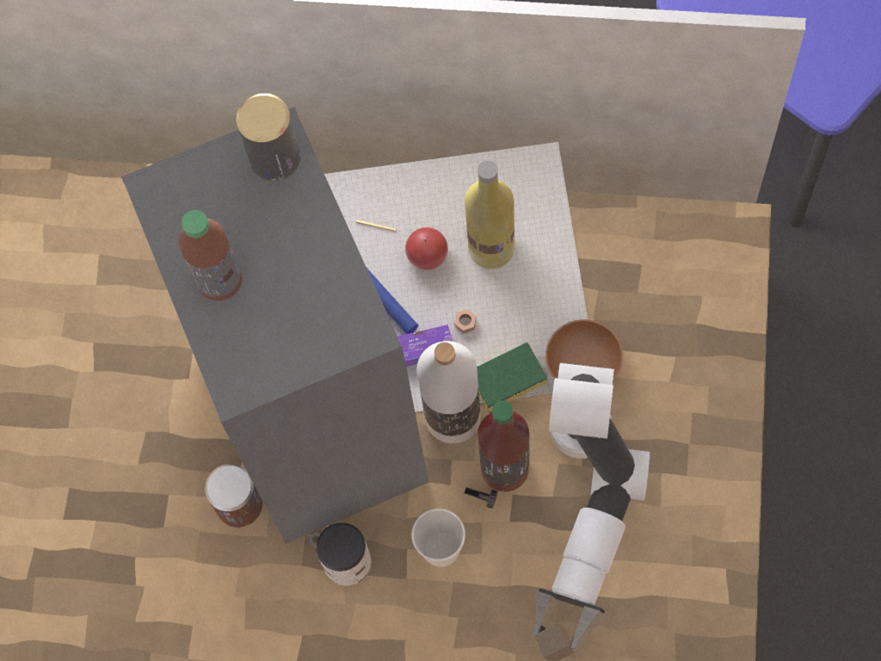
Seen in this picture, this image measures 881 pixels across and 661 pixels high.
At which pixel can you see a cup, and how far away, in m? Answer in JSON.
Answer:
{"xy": [439, 536], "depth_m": 2.855}

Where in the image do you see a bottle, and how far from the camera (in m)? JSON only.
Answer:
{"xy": [504, 447], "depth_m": 2.686}

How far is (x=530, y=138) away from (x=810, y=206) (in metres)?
0.833

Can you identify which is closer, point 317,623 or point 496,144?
point 317,623

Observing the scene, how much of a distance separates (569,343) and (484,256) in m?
0.194

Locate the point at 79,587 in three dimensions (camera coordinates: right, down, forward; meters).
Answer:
(-0.558, 0.397, 2.857)

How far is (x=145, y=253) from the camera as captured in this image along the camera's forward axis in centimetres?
304.3

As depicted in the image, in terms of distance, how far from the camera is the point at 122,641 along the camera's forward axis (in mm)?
2826

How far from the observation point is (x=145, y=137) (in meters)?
3.378

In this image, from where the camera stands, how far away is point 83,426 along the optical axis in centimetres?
294.6

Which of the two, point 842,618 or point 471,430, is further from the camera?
point 842,618

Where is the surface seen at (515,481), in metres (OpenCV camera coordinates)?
(0.115, 0.232, 2.836)

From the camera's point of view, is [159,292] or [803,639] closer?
[159,292]

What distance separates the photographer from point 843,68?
339.9 centimetres

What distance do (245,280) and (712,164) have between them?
47.73 inches

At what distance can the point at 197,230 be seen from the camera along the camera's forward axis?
7.055ft

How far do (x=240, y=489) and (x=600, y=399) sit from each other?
618 mm

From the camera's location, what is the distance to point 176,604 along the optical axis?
2.841 metres

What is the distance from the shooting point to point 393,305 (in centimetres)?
296.3
